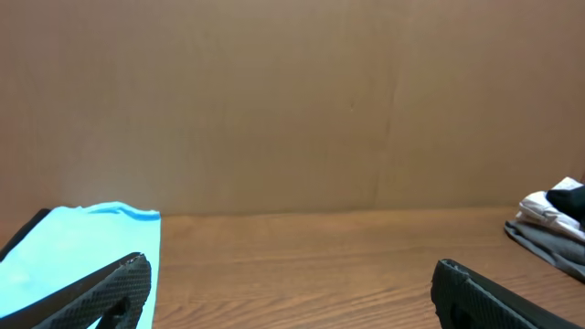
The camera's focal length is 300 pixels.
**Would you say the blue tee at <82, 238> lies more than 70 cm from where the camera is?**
no

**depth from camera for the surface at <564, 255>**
That's 22.1 in.

